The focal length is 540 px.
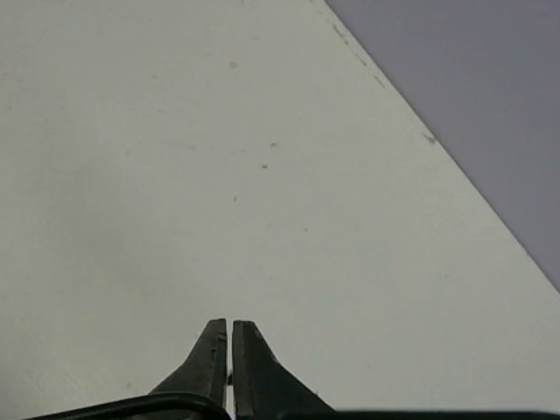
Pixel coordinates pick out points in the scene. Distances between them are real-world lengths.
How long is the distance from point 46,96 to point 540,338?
55.1cm

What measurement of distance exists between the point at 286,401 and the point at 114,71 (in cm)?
43.9

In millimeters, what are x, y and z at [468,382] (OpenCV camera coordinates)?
(184, 169, 525)

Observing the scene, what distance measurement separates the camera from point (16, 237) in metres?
0.38

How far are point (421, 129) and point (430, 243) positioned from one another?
0.14 m

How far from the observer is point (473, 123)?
58.8 centimetres

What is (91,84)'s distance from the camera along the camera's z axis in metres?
0.46

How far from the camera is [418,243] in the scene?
55.8 cm

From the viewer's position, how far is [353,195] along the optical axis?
541mm

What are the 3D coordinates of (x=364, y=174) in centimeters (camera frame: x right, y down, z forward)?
(8.5, -3.6, 55.7)

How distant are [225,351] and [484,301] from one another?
20.22 inches

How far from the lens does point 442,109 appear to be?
603mm

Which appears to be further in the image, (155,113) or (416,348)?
(416,348)

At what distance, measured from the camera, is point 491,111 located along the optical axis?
56.7 centimetres

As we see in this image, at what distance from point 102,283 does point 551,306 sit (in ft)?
1.62

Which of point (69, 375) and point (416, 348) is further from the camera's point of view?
point (416, 348)

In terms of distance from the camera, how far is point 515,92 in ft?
1.77

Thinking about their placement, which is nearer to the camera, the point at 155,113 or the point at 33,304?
the point at 33,304

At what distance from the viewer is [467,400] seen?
51.7cm

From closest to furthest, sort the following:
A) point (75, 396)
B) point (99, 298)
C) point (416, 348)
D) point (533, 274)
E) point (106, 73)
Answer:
point (75, 396) → point (99, 298) → point (106, 73) → point (416, 348) → point (533, 274)

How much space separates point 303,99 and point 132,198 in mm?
215

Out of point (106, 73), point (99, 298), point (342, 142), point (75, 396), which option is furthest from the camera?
point (342, 142)

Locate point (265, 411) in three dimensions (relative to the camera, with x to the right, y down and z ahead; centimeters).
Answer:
(-0.2, 3.1, 8.1)
